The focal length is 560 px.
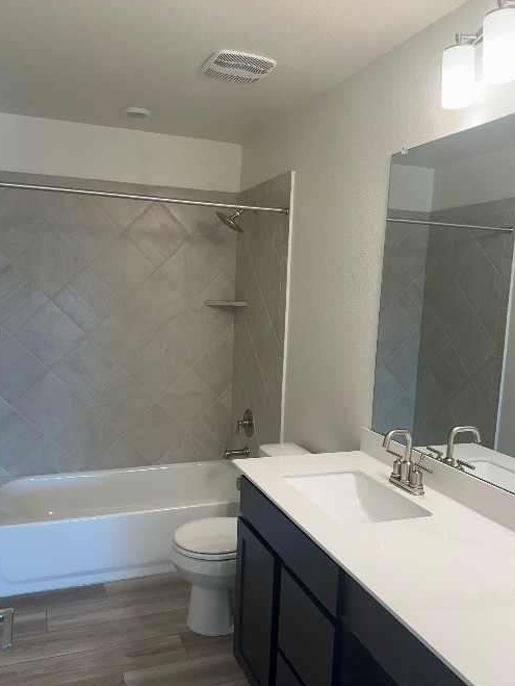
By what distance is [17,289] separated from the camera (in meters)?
3.22

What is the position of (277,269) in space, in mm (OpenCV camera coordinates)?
(108, -406, 3084)

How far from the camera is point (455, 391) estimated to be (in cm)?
190

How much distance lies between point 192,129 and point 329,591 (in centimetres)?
274

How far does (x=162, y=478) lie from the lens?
353 centimetres

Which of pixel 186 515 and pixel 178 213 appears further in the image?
pixel 178 213

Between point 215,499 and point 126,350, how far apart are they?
1104 mm

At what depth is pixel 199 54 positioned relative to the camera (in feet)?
7.34

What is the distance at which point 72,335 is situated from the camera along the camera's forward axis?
337cm

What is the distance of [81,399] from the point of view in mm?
3436

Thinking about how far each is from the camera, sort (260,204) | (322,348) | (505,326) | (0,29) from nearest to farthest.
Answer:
(505,326), (0,29), (322,348), (260,204)

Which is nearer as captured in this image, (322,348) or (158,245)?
(322,348)

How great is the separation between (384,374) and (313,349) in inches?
21.8

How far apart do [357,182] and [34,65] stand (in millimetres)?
1470

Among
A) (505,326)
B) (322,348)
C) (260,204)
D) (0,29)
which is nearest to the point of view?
(505,326)

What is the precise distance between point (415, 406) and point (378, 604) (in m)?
0.94

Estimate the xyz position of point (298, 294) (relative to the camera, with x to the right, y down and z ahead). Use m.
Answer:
(0.21, -0.25, 2.86)

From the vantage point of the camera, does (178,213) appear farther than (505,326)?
Yes

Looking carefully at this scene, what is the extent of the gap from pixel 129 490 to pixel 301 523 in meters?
2.12

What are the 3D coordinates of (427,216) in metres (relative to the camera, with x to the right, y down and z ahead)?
(0.61, -0.45, 2.02)

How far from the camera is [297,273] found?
9.43 feet

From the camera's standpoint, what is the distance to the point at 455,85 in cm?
168

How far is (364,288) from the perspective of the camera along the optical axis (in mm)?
2311
